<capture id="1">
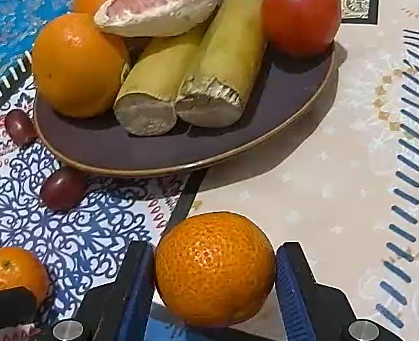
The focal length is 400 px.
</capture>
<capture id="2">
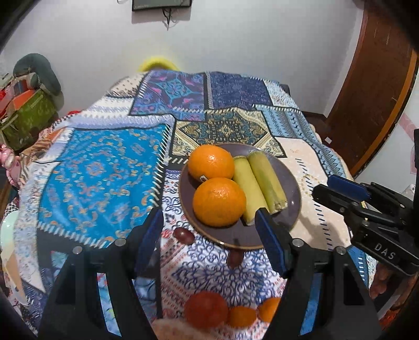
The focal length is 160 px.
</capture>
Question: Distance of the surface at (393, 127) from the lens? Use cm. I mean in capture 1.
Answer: roughly 20.2 cm

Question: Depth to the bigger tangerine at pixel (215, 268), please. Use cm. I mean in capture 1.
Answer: roughly 10.8 cm

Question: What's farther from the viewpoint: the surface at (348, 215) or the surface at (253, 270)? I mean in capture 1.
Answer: the surface at (348, 215)

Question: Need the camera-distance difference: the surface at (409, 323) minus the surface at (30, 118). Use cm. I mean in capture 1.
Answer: roughly -12.1 cm

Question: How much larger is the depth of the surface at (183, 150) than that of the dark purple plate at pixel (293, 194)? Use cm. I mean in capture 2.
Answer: roughly 6.7 cm

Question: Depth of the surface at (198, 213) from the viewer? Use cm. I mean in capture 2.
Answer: roughly 18.5 cm

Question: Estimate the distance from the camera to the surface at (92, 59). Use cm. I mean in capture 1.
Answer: roughly 20.6 cm

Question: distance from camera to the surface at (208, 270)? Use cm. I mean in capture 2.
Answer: roughly 17.1 cm

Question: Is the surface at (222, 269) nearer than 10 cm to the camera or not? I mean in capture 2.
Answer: no

